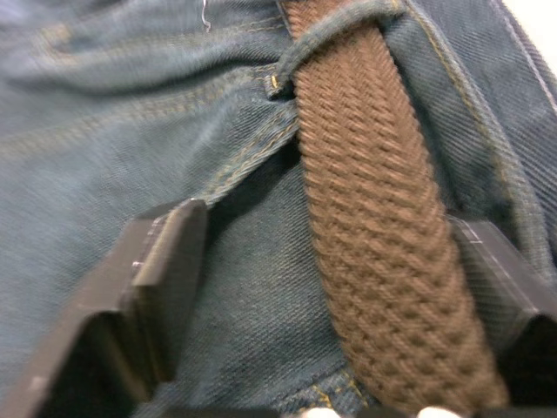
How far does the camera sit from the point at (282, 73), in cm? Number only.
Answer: 10.4
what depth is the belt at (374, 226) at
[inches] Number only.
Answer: 2.8
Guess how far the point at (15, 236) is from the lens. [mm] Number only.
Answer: 118
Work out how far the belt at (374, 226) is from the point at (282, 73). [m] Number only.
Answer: 0.058
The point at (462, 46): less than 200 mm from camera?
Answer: Yes
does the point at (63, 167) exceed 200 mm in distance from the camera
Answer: No
